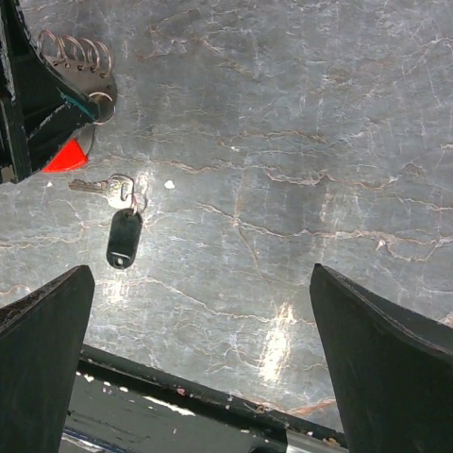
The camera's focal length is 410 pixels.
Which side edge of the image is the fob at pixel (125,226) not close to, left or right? Right
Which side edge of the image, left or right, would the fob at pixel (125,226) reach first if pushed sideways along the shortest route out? Left
